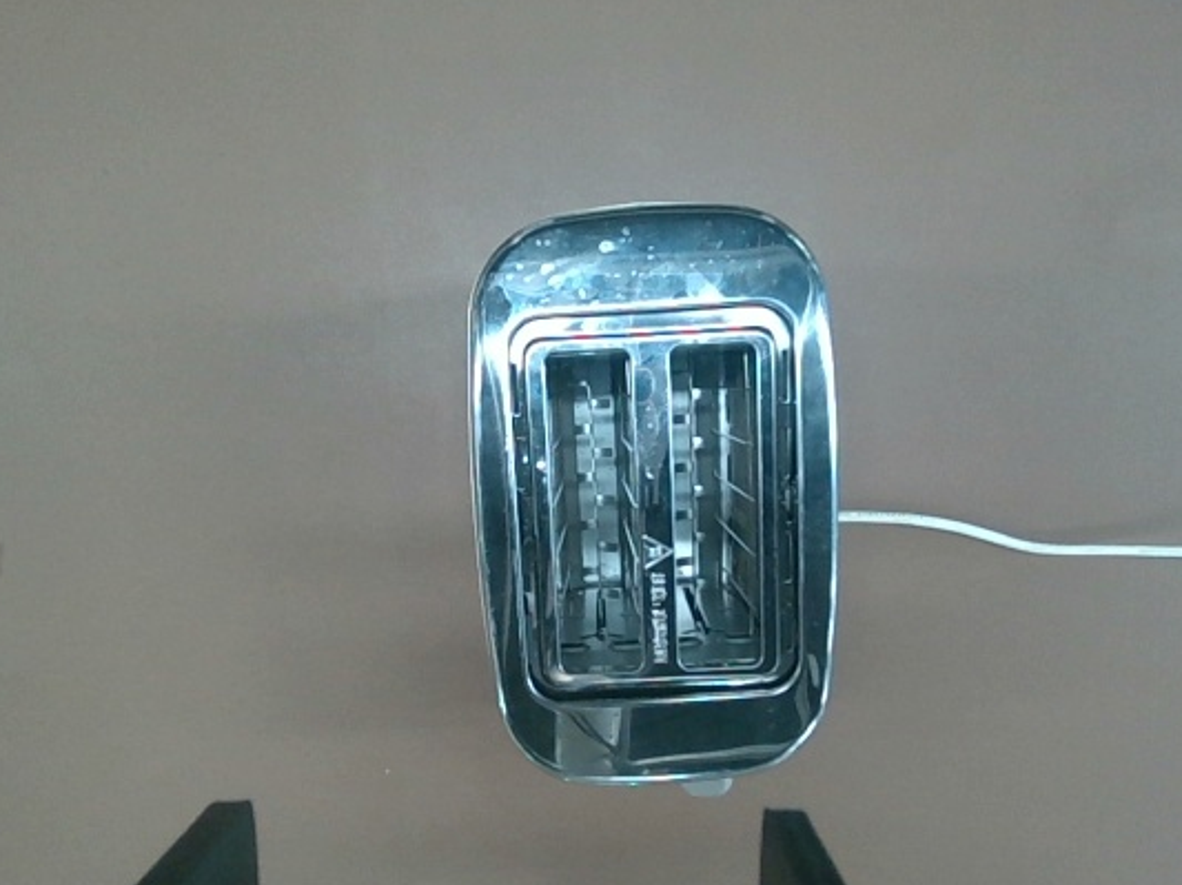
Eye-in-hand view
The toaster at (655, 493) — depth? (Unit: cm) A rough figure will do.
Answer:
The camera is 37 cm from the toaster at (655, 493).
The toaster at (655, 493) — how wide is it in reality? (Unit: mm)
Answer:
I'd estimate 155 mm.
